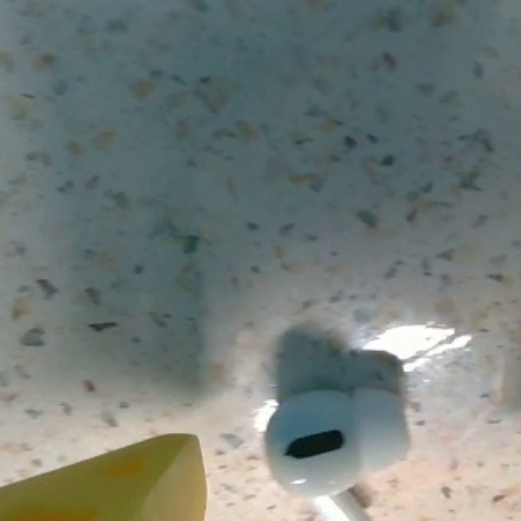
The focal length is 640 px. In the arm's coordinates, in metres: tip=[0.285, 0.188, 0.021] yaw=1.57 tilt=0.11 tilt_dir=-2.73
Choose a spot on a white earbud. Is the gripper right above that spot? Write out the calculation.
White earbud: at (327, 439)
Going straight down, the gripper lands at: (365, 464)
Error right in the image: about -0.005 m
Error up in the image: about 0.005 m
Image right, in the arm's axes = (cos(yaw), sin(yaw)) = (cos(1.57), sin(1.57)) = (0.001, 1.000)
Image up, in the arm's axes = (-sin(yaw), cos(yaw)) = (-1.000, 0.001)
Move = error right * image right + error up * image up = -0.005 * (0.001, 1.000) + 0.005 * (-1.000, 0.001) = (-0.005, -0.005) m
Goal = tip + move = (0.285, 0.188) + (-0.005, -0.005) = (0.280, 0.183) m
Length of the move = sqrt((-0.005)^2 + (-0.005)^2) = 0.007 m
Lined up (within 0.02 m)? 0.007 < 0.02, so yes
